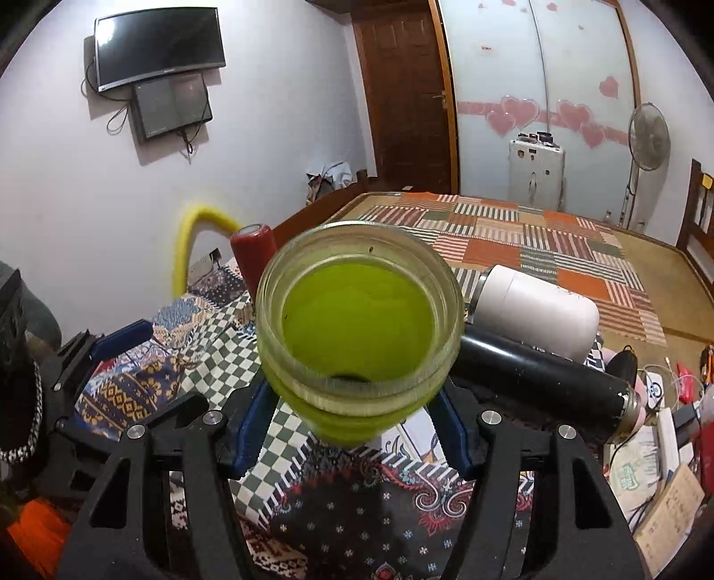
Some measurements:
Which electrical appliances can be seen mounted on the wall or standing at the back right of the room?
a flat screen and a fan

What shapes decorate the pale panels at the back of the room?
The pale panels are decorated with pink hearts.

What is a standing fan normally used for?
moving air to cool people

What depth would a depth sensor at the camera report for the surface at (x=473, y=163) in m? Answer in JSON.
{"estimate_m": 1.76}

